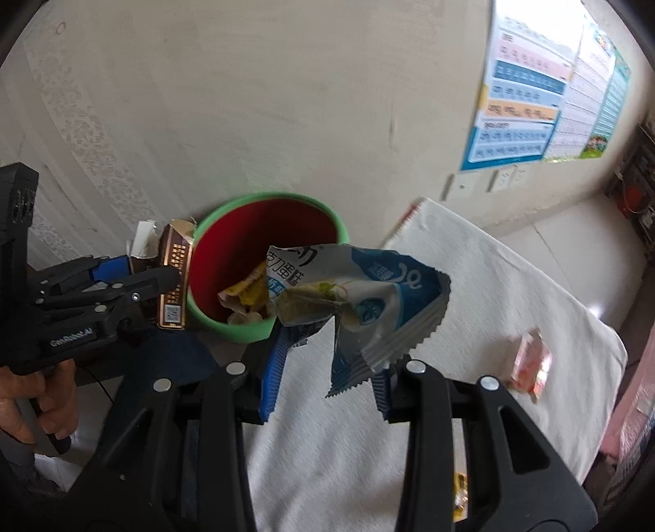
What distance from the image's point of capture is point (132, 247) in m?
0.152

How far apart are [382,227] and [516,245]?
0.681m

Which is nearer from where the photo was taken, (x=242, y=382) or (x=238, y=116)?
(x=242, y=382)

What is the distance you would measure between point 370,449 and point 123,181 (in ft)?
1.672

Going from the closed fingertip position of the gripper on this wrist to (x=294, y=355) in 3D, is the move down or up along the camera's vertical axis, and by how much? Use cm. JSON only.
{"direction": "down", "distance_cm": 7.6}

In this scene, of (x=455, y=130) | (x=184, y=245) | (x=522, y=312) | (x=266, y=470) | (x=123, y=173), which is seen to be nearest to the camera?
(x=184, y=245)

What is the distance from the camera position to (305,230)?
417mm

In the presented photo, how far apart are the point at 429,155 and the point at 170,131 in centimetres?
46.2

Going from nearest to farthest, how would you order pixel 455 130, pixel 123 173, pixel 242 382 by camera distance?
pixel 242 382 → pixel 123 173 → pixel 455 130

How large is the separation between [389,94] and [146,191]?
1.392 ft

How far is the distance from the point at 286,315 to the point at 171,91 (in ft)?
1.074

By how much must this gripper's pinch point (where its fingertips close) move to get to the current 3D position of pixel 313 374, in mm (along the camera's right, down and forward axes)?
(-15, 94, 130)

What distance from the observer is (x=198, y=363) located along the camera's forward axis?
24.3cm

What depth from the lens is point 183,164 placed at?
32.6 centimetres

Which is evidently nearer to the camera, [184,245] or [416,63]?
[184,245]

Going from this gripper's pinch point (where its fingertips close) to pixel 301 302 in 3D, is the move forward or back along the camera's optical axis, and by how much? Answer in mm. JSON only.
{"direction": "back", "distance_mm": 30}

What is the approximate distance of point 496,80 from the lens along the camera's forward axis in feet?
1.009

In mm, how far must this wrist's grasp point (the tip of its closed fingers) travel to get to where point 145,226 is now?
152

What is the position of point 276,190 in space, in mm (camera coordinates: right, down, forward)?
(-87, -117, 428)

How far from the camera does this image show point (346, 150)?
399 millimetres

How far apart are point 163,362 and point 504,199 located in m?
0.939

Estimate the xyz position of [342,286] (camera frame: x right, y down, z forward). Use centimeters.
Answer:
(0.6, 1.1, 9.0)

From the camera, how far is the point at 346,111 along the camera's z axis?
13.25 inches

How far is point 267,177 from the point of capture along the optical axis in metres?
0.400

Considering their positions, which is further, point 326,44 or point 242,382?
point 326,44

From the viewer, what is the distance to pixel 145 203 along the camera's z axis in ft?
1.144

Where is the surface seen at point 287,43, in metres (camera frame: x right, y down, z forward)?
(-0.048, -0.267, 0.228)
